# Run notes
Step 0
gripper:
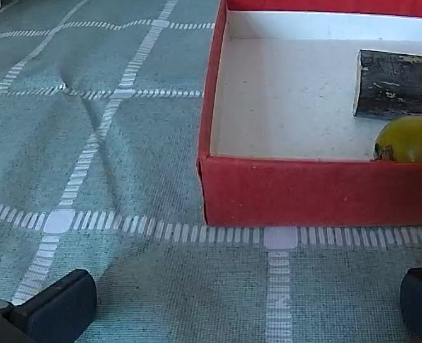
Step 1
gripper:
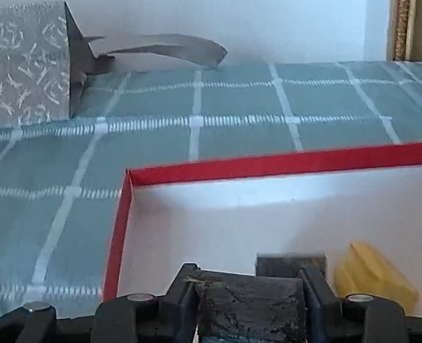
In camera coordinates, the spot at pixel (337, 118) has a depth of four hundred forty millimetres.
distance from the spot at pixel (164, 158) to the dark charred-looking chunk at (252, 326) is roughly two hundred seventy-seven millimetres
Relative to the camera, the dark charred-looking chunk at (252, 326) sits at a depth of one hundred twenty-two millimetres.
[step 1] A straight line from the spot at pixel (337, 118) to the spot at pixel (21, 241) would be three hundred three millimetres long.
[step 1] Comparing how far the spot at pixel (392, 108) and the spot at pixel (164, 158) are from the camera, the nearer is the spot at pixel (164, 158).
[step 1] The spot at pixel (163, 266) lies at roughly two hundred seventy-four millimetres from the camera.
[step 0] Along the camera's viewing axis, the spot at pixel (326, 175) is one hundred fifty-eight millimetres out.
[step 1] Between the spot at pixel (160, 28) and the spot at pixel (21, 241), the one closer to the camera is the spot at pixel (21, 241).
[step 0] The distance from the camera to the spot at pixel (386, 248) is one hundred sixty-nine millimetres.
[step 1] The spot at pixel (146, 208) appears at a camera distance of three hundred fifteen millimetres.
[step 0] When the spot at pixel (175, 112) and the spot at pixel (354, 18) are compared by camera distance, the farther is the spot at pixel (354, 18).
